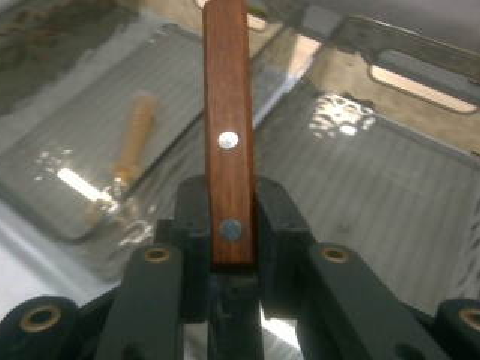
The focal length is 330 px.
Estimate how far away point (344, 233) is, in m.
0.23
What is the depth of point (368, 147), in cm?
27.5
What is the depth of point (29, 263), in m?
0.22
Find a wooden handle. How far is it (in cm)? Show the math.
Pixel: (227, 126)
Opposite edges: (206, 135), (251, 134)
Apparent size = sqrt((251 - 206)**2 + (135 - 134)**2) = 45 px
Actual size ~ 1.3 cm
Distance from the camera = focal length * actual size / apparent size = 330 * 1.3 / 45 = 9.5 cm
